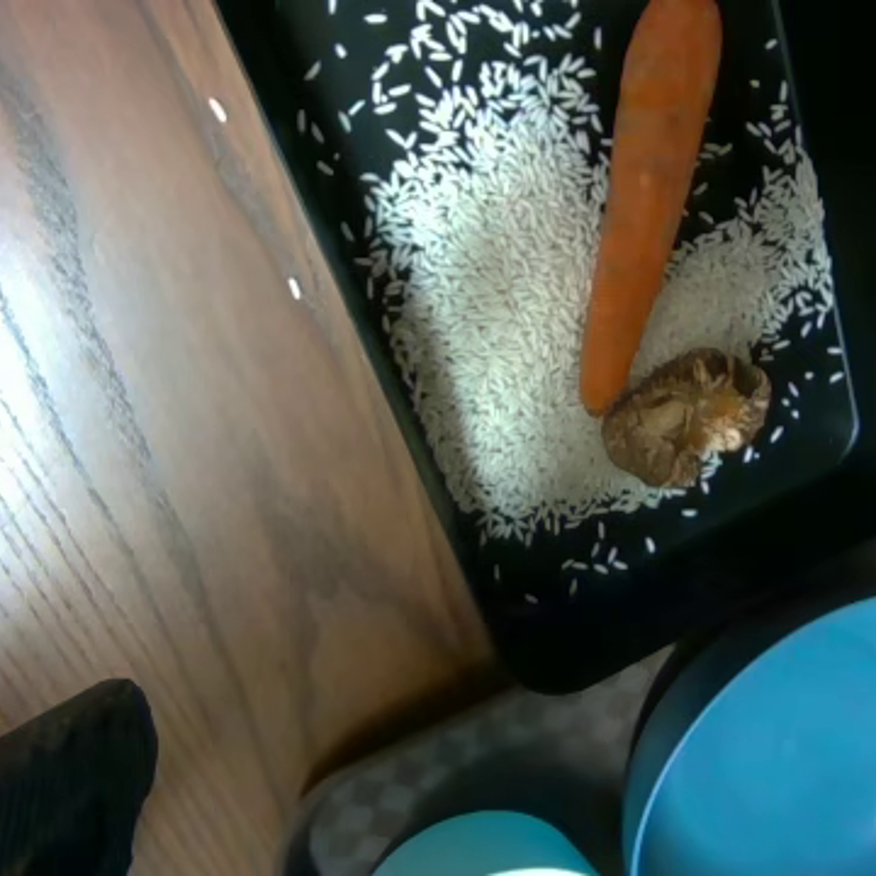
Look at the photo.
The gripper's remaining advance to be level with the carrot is 19.2 cm.
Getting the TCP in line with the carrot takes 4.4 cm to the right and 7.6 cm up.
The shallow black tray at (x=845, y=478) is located 26.9 cm from the end effector's fingertips.
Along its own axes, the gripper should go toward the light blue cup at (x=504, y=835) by 0.9 cm to the left and 20.0 cm down.
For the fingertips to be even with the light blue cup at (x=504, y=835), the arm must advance 13.6 cm.
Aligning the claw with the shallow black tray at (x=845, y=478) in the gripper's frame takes 13.2 cm to the right and 8.6 cm down.
